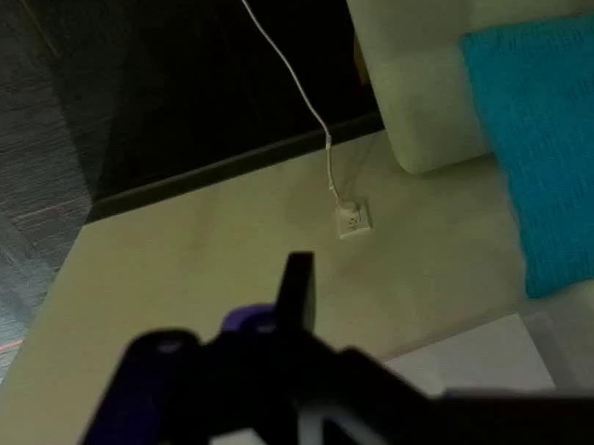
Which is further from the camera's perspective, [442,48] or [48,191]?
[48,191]

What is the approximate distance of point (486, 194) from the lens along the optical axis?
1.011 metres

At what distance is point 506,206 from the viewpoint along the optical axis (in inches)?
38.22

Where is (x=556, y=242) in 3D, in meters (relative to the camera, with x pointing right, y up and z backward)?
(0.404, -0.031, -0.803)

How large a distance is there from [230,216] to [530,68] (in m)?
0.703

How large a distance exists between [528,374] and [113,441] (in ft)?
2.300

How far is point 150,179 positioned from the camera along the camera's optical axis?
1499 mm

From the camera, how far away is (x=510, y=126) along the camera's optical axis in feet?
2.929

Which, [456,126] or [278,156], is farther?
[278,156]

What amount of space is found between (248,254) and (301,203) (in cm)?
16.6

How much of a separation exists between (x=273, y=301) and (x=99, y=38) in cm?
76.0

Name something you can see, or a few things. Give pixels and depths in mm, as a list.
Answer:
- door (478, 352): 723 mm

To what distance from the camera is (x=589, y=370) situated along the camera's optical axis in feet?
2.305

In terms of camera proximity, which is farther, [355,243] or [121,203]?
[121,203]

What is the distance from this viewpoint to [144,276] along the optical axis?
1.190m

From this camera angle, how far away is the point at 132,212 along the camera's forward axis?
1.397 metres

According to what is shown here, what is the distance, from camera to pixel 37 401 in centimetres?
102.8

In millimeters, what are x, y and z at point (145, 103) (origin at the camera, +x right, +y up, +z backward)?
(-370, 296, -1381)
